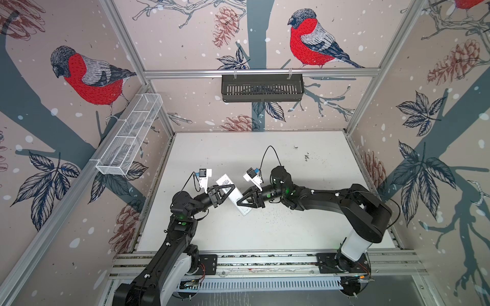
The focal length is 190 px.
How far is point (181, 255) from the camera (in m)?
0.624
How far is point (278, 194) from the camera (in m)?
0.716
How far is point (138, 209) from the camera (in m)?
0.934
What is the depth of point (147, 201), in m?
0.998
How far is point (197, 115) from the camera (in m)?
1.206
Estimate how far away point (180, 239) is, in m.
0.569
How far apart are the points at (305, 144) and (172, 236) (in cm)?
89.7
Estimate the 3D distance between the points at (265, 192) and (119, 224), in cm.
65.2
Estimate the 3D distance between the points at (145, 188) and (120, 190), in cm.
18.6
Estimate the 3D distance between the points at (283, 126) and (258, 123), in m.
0.172
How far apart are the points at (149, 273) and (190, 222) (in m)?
0.192
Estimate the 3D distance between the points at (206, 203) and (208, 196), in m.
0.023
